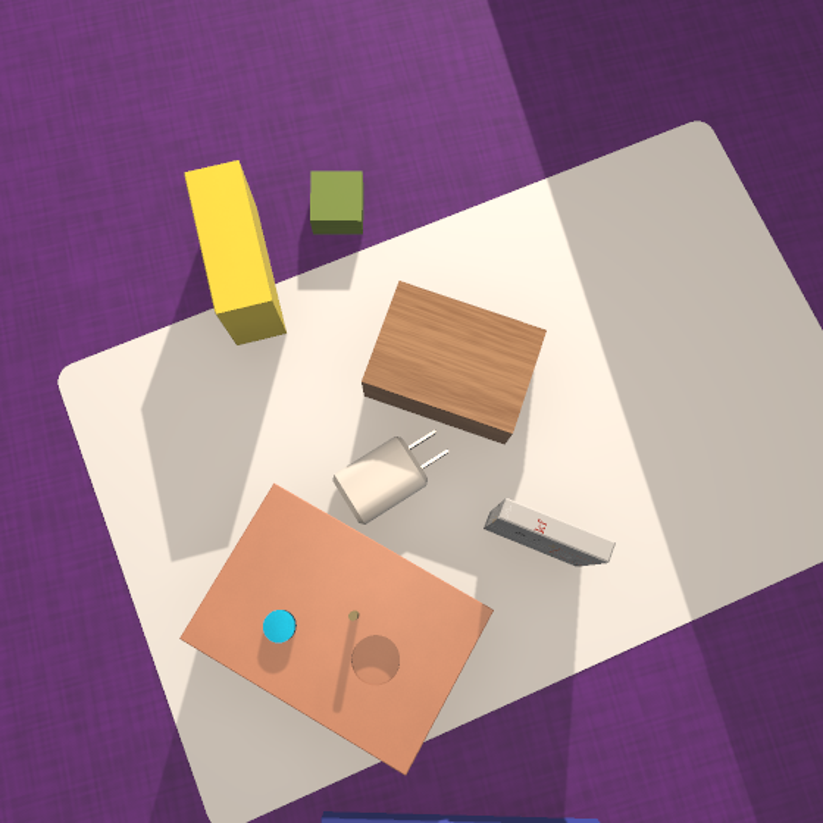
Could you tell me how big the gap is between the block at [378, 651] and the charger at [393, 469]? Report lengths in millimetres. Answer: 5
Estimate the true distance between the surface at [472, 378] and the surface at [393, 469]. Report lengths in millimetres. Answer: 64
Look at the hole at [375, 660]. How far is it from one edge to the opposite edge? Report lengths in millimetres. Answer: 23
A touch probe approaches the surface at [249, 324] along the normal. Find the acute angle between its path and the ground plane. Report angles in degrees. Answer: 0
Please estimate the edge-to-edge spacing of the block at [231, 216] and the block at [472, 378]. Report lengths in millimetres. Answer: 54
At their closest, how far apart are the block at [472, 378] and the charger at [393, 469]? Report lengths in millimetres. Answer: 7
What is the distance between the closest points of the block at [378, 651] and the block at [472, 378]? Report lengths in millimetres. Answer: 69
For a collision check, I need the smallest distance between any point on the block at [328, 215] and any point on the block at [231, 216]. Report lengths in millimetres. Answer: 29
